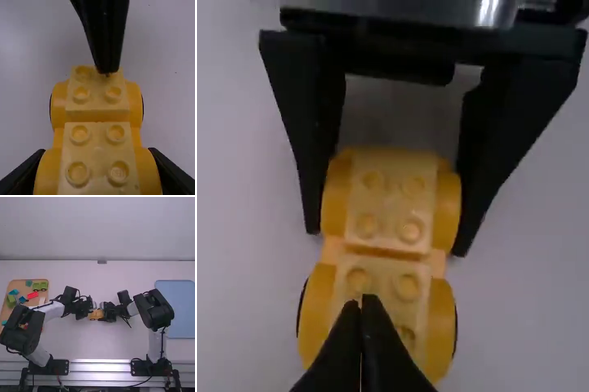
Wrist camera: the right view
What is the current distance between the fingertips and the car at <390, 204> in inches?
=> The distance separating the car at <390, 204> from the fingertips is 1.6 inches.
